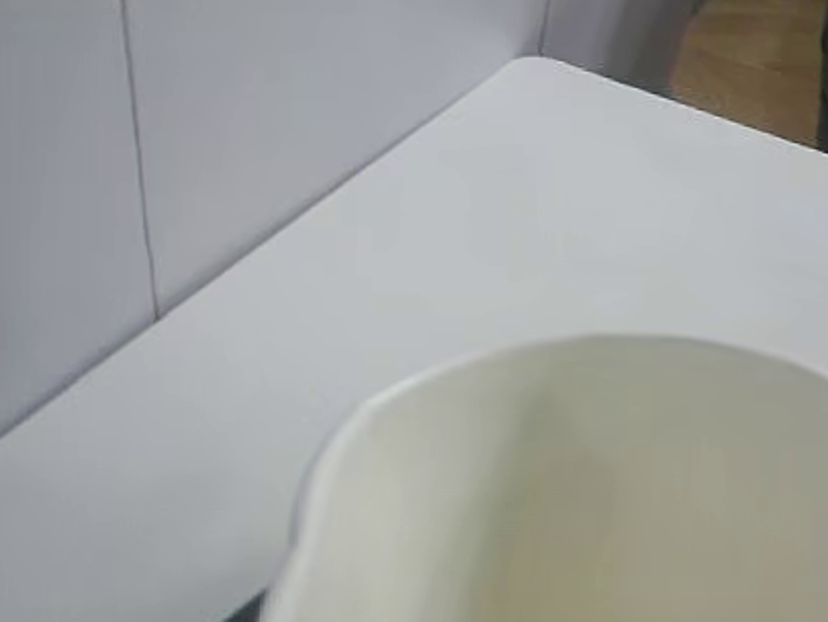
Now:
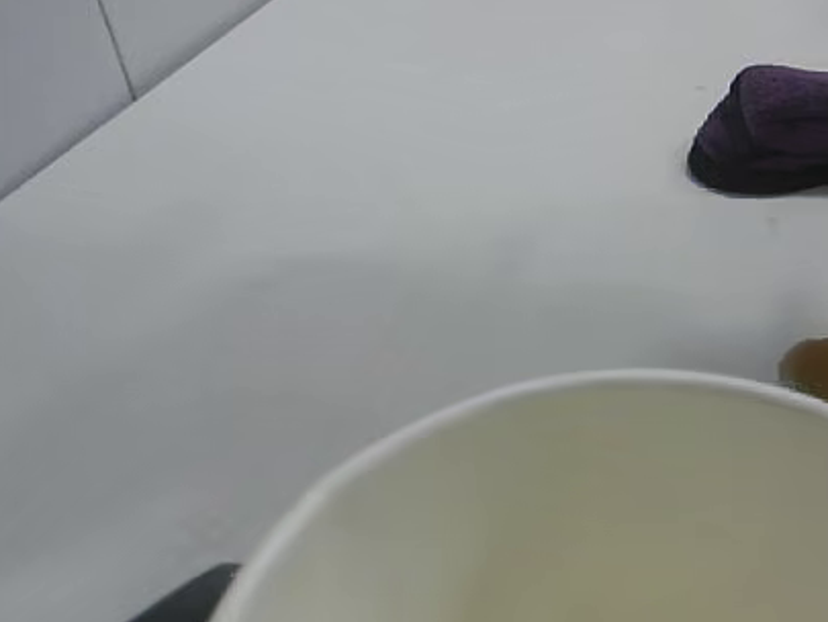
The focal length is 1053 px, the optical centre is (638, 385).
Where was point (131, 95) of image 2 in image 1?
[155, 314]
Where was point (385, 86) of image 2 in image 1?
[387, 363]
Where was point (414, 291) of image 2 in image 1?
hidden
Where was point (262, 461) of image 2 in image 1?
out of view
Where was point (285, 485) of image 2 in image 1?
out of view
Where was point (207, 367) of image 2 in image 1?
out of view
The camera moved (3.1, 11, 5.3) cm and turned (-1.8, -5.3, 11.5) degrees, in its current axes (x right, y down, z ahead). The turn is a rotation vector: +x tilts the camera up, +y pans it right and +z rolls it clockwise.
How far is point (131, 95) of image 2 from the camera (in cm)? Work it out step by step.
Same point in image 1: (155, 314)
Lens distortion: small
With the camera's turn undone = (155, 314) rotated by (1.8, 5.3, -11.5) degrees = (260, 369)
Parallax in y = 369 − 95 = 274 px
Pixels from centre = 369 − 385 = -16 px
Depth = (focal length × move down − pixels from centre × move ahead) ÷ parallax = (1053 × 11 − (-16) × 5.3) ÷ 274 = (11583 − (-84.8)) ÷ 274 = 11667.8 ÷ 274 = 42.6 cm
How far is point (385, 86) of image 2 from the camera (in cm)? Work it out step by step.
Same point in image 1: (387, 363)
Lens distortion: small
With the camera's turn undone = (387, 363) rotated by (1.8, 5.3, -11.5) degrees = (485, 371)
Parallax in y = 371 − 86 = 285 px
Pixels from centre = 371 − 385 = -14 px
Depth = (focal length × move down − pixels from centre × move ahead) ÷ parallax = (1053 × 11 − (-14) × 5.3) ÷ 285 = (11583 − (-74.2)) ÷ 285 = 11657.2 ÷ 285 = 40.9 cm
